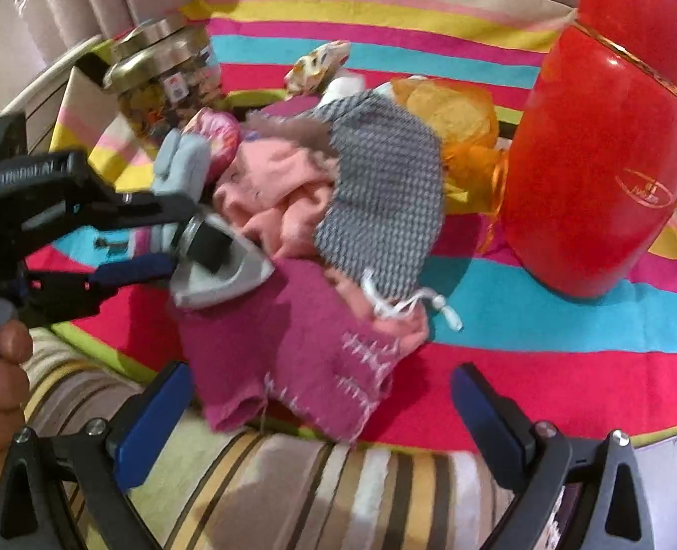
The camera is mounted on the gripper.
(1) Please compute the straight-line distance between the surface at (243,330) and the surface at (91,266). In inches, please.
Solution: Close to 8.9 in.
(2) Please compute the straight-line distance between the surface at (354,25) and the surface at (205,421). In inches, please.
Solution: Close to 22.3 in.
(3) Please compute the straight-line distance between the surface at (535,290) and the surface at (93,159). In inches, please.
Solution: Close to 20.3 in.
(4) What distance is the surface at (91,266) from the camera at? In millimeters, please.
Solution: The camera is 251 mm from the surface at (91,266).
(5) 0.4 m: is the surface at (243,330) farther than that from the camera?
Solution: Nope
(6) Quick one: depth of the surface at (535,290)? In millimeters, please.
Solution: Maybe 193 mm.
